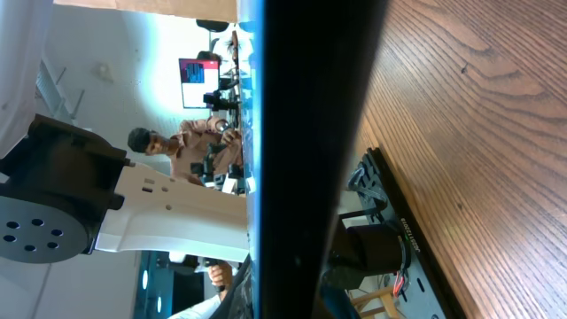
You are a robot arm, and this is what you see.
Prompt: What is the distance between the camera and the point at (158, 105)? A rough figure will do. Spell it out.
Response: Three hundred sixty-eight centimetres.

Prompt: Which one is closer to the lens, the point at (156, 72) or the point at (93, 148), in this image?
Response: The point at (93, 148).

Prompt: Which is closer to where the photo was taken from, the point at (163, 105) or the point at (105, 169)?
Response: The point at (105, 169).

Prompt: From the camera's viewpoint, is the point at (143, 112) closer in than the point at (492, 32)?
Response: No.

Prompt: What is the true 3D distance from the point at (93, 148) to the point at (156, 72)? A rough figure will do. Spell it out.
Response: Three hundred seventy-five centimetres.

